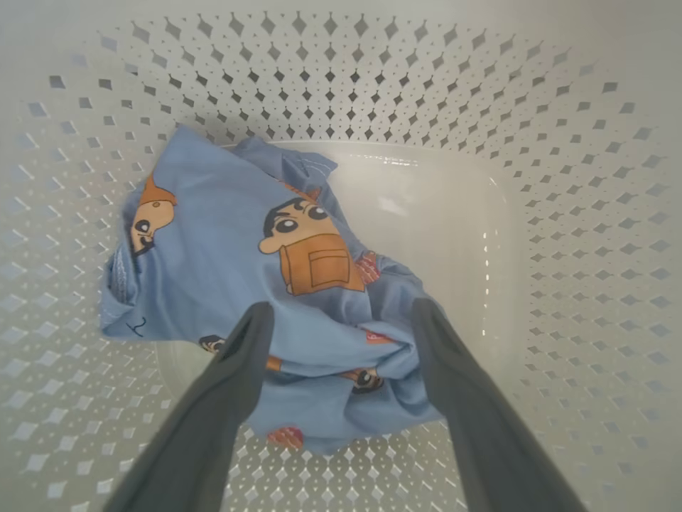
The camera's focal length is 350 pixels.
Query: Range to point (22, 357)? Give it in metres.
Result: around 0.129 metres
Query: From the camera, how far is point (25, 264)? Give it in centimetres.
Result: around 12.8 centimetres
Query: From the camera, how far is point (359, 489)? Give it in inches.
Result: around 7.1 inches
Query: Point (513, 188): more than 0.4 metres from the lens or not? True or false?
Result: false
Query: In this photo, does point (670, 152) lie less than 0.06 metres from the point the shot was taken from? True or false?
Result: false
